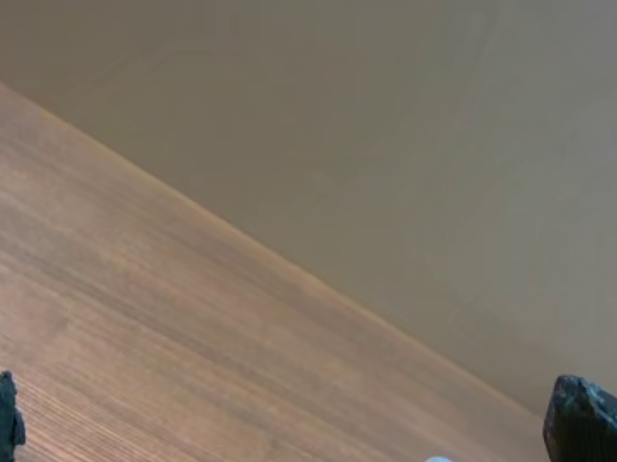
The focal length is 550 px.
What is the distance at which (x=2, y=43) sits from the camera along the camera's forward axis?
1.813ft

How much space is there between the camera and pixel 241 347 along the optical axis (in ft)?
1.497

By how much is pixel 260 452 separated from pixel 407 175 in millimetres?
324

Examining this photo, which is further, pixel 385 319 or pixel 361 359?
pixel 385 319

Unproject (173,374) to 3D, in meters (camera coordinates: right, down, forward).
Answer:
(-0.094, 0.100, 0.384)

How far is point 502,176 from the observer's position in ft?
1.889

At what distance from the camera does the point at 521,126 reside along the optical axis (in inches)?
21.76

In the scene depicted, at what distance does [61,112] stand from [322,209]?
0.991 feet

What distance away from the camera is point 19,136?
0.512 metres

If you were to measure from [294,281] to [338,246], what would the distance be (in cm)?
6.3

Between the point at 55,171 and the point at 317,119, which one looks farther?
the point at 317,119

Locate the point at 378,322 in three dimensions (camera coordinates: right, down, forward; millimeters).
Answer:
(82, 107, 656)

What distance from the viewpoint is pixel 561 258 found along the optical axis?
608mm

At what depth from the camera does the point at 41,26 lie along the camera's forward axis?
1.781ft

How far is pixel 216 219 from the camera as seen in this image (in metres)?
0.618

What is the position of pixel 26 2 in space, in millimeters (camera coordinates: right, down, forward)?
(-286, -232, 534)

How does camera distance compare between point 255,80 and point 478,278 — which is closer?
point 255,80

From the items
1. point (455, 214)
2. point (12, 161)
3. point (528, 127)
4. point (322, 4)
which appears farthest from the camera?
point (455, 214)

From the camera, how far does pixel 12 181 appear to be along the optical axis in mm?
449

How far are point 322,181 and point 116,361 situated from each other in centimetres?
30.4

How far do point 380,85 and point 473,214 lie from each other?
0.172 meters

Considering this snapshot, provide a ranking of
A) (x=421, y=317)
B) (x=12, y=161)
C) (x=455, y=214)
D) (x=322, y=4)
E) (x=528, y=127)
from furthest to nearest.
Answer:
1. (x=421, y=317)
2. (x=455, y=214)
3. (x=528, y=127)
4. (x=322, y=4)
5. (x=12, y=161)

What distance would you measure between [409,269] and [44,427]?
0.424 meters
